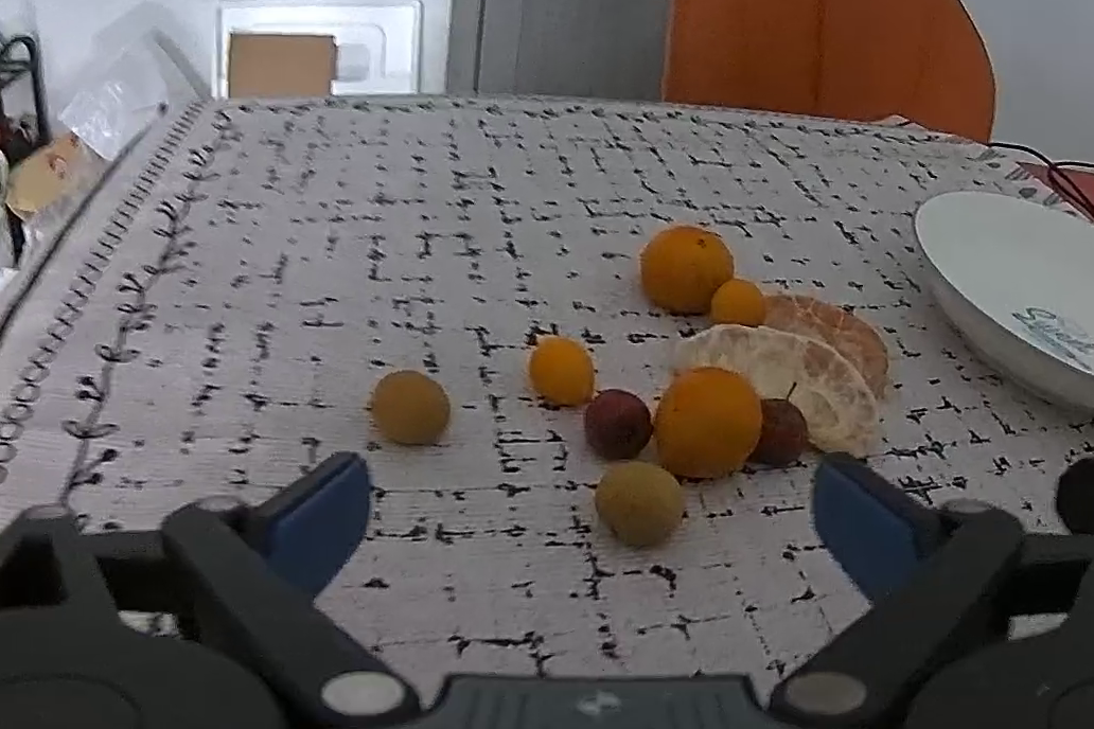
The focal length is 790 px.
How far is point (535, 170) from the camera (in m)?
0.469
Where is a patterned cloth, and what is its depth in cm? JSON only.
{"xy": [415, 227], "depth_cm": 38.9}
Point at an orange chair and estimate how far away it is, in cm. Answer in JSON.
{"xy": [828, 25], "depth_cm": 91.5}
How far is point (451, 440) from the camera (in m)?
0.272
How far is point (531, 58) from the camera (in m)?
1.764
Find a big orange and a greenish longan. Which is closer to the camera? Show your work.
Big orange: pixel (687, 269), depth ≈ 34.6 cm
Greenish longan: pixel (639, 502), depth ≈ 23.8 cm
Depths: 23.8 < 34.6
Answer: greenish longan
